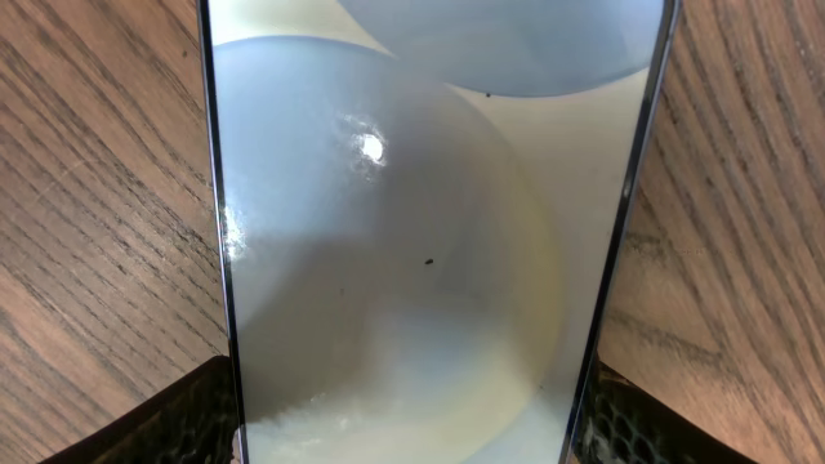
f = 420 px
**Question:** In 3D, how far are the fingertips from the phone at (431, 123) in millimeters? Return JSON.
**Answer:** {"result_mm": 58}

